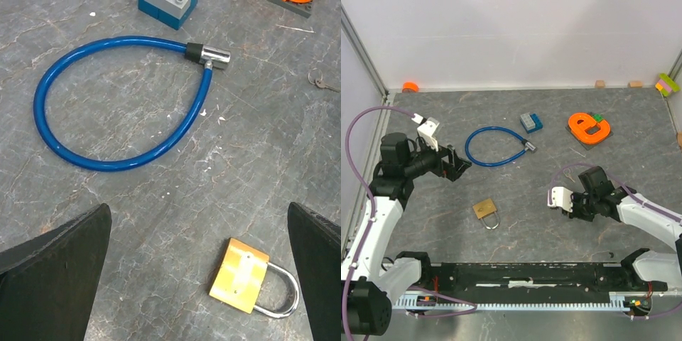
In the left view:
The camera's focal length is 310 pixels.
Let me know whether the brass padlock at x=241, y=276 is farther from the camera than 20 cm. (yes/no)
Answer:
yes
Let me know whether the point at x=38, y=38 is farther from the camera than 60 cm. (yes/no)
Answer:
no
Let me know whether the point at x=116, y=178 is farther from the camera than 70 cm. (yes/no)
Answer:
no
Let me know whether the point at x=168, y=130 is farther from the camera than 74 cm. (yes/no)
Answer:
no
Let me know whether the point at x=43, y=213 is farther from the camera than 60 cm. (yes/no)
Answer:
no
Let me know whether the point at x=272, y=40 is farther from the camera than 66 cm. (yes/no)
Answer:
no
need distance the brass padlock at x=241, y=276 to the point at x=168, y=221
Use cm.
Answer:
That's roughly 9.9 cm.
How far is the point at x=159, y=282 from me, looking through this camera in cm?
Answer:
Maybe 32.7 cm.
